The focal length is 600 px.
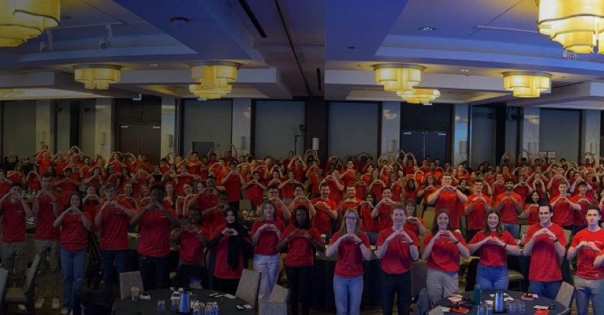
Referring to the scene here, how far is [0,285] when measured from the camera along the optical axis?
24.8 feet

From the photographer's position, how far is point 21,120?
2864 cm

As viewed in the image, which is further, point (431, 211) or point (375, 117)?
point (375, 117)

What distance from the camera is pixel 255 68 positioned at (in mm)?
13032

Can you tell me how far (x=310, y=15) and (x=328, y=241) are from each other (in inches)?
158

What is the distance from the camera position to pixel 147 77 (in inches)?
553

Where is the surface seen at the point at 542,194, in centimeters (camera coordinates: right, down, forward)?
(604, 94, 1452)

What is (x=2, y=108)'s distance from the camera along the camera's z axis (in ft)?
94.9

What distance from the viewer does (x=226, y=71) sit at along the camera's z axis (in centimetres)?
1104

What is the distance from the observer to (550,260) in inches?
279

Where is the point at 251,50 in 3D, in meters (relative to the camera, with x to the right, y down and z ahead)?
(-0.71, -1.58, 9.06)

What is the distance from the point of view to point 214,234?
8.70 meters

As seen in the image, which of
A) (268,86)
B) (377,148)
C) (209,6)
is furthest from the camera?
(377,148)

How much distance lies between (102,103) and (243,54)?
1795 cm

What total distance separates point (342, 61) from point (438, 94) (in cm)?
605

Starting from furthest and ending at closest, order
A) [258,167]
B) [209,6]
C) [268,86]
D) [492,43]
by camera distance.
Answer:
1. [258,167]
2. [268,86]
3. [492,43]
4. [209,6]

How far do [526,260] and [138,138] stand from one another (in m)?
19.0

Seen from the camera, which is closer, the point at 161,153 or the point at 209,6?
the point at 209,6

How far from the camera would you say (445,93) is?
18.5m

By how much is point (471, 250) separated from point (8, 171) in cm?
2285

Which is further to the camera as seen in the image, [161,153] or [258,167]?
[161,153]

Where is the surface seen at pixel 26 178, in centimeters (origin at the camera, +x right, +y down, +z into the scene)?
(-733, 56, 1742)

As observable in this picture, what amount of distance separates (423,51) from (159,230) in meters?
4.49
